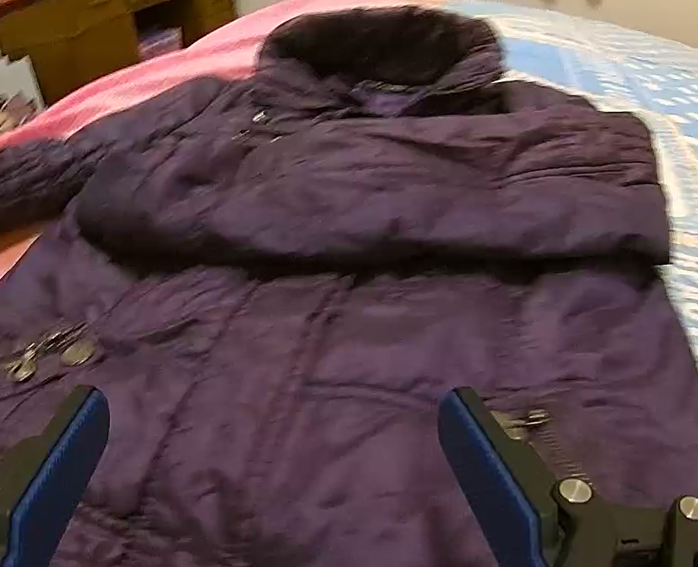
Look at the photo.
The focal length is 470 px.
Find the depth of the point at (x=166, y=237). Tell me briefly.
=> Maybe 23.5 centimetres.
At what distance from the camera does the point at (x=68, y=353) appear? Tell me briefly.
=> 18.7 centimetres.
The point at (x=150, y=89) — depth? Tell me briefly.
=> 49.5 centimetres from the camera.
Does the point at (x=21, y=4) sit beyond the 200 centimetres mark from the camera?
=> no
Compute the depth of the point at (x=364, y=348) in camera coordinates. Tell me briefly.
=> About 18.1 centimetres.
